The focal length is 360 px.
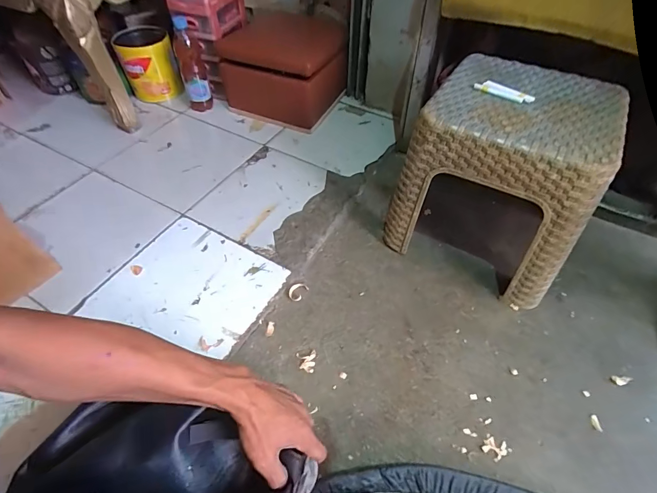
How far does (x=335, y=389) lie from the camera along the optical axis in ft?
1.879

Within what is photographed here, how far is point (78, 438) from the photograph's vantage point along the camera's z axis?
43.8 centimetres

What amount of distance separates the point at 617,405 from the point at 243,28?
1.180m

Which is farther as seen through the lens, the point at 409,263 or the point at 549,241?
the point at 409,263

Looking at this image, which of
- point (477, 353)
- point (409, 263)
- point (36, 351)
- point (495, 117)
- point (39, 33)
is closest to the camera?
point (36, 351)

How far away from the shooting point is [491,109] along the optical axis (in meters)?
0.560

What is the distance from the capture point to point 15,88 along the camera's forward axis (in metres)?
1.032

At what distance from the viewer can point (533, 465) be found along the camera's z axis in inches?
19.62

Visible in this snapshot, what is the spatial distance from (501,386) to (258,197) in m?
0.602

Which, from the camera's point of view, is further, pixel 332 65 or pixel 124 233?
pixel 332 65

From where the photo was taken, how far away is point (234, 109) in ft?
3.392

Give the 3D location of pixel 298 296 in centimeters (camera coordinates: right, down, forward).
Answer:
(-5.8, 9.5, 67.9)

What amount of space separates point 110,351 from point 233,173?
0.597m

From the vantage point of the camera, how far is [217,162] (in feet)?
2.919

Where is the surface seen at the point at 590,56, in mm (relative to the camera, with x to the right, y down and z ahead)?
(613, -445, 840)

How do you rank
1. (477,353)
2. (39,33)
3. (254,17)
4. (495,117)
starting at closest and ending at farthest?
(495,117), (477,353), (39,33), (254,17)

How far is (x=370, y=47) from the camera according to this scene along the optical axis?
1.030 metres

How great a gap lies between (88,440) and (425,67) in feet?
2.892

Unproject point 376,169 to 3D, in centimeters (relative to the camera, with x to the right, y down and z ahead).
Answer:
(12.2, -19.8, 91.4)

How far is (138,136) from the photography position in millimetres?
940

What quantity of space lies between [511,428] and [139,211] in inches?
32.48

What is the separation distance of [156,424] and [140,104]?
92.4 centimetres

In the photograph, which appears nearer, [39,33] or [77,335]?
[77,335]
